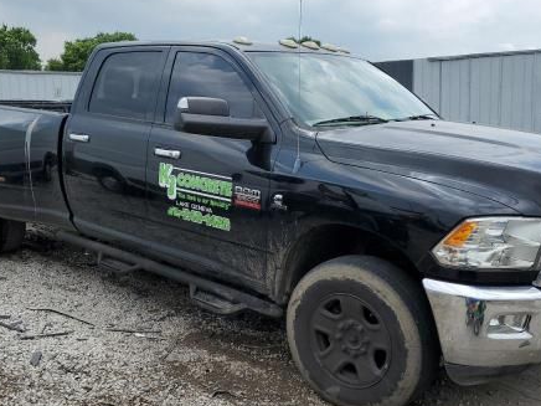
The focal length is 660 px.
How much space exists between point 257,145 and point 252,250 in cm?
58

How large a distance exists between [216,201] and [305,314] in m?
0.86

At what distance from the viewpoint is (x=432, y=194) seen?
2.95 metres

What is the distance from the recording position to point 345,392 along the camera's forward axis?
327cm

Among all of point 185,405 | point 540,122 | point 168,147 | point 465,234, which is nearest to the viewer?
point 465,234

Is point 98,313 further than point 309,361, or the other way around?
point 98,313

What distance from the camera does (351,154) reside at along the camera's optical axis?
3311mm

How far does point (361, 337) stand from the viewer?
3.20 metres

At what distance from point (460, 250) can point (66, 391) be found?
217 centimetres

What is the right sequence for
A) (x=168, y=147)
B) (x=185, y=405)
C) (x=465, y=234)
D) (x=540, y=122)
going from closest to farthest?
1. (x=465, y=234)
2. (x=185, y=405)
3. (x=168, y=147)
4. (x=540, y=122)

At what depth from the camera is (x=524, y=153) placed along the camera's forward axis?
322 centimetres

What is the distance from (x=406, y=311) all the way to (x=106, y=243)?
2.63 m

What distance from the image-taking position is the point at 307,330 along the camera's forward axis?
3.41 m

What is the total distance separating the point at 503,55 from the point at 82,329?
11985 millimetres

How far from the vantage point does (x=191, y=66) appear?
4229 mm

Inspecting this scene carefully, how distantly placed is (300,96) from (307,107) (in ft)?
0.34

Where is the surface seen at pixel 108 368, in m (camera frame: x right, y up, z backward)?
(-0.94, -0.96, -3.78)

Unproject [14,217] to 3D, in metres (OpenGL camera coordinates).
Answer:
(-2.14, -0.12, -5.45)

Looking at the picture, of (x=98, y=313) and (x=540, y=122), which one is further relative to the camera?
(x=540, y=122)

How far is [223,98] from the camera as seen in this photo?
395 cm

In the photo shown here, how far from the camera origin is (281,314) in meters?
3.72

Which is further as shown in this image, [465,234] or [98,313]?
[98,313]

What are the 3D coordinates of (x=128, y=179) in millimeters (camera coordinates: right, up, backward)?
(-936, 155, -4324)
